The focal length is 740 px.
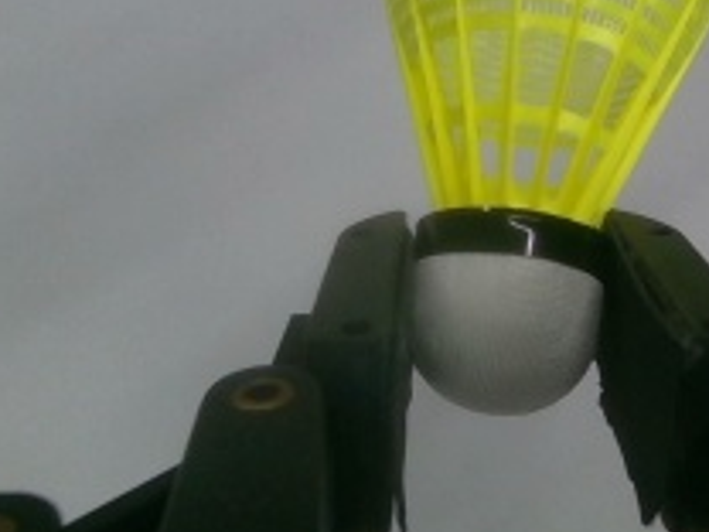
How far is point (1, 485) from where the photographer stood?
0.664ft

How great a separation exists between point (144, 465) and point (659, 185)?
0.200 meters

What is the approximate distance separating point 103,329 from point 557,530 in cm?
14.6

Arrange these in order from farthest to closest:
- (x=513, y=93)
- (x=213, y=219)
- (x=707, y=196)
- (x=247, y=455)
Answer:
(x=707, y=196) → (x=213, y=219) → (x=513, y=93) → (x=247, y=455)

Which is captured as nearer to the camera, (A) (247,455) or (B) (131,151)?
(A) (247,455)

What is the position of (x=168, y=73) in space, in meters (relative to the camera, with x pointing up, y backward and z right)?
(0.063, -0.246, -0.060)

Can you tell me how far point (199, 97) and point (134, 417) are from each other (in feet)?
0.336

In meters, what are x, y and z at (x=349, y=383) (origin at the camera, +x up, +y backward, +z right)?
(-0.012, -0.077, 0.000)

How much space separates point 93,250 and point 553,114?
172 millimetres

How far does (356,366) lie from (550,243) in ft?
0.091

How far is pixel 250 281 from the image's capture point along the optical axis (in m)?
0.230

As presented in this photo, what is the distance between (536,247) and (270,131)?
173 millimetres

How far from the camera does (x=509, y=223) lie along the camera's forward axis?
0.282 ft

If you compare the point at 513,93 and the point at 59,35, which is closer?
the point at 513,93

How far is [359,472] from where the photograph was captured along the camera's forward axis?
0.261 feet

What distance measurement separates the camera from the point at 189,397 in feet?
0.711

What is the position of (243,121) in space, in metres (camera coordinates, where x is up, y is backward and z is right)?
(0.048, -0.246, -0.036)

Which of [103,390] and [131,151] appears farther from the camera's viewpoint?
[131,151]

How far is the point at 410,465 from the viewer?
0.221 m

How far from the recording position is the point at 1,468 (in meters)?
0.204

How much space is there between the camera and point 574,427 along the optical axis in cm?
23.3

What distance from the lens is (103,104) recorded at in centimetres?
23.9

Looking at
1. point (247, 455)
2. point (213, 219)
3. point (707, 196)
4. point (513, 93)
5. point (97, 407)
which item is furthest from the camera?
point (707, 196)
